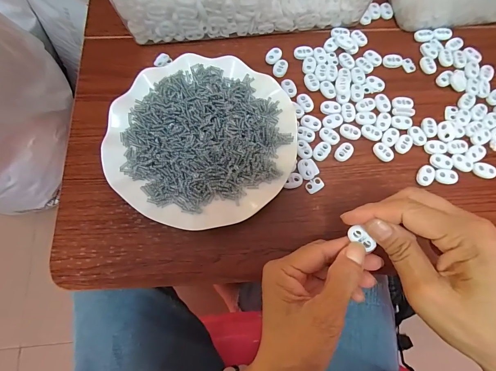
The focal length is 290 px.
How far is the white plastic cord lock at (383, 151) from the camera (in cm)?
31.1
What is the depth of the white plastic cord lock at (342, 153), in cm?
31.1
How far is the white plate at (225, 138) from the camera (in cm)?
30.2
